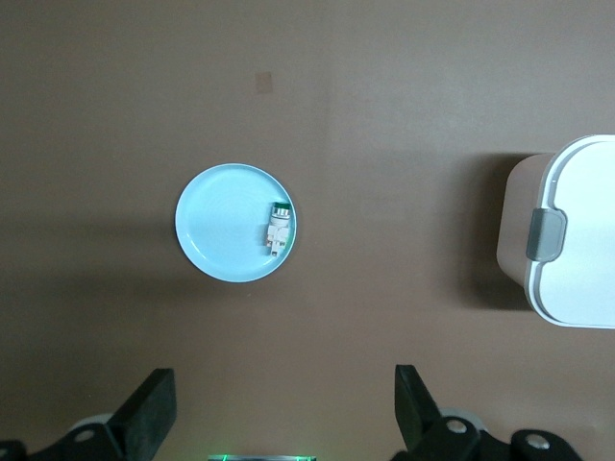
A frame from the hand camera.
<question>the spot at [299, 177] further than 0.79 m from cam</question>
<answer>no</answer>
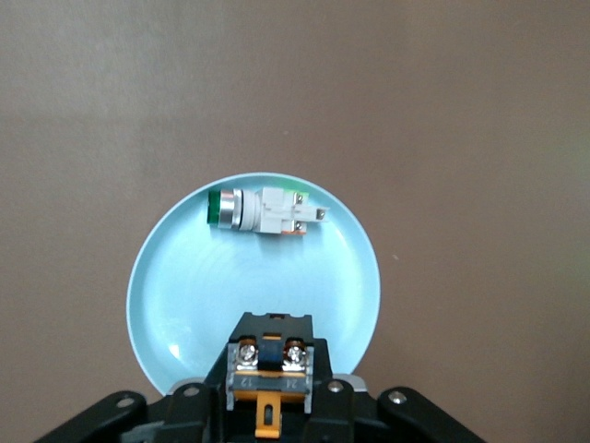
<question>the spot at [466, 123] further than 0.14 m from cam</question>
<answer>yes</answer>
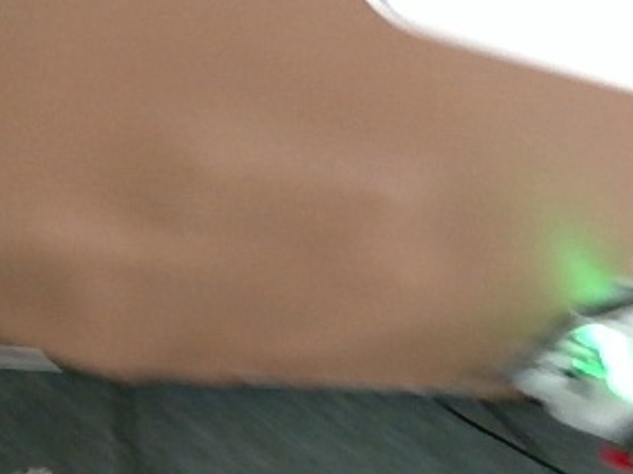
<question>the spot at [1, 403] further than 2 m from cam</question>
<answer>no</answer>
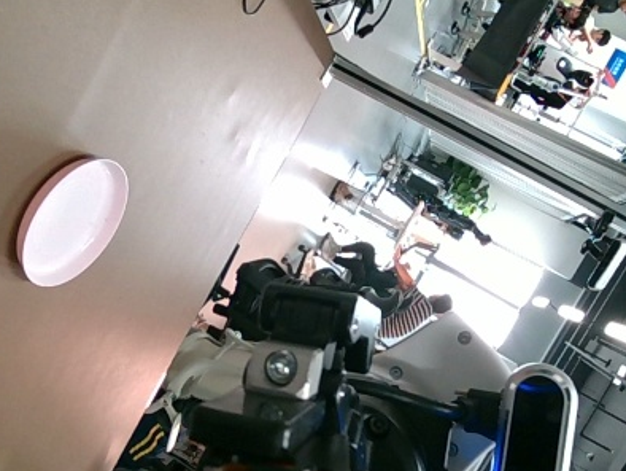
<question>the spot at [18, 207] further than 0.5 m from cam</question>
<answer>yes</answer>
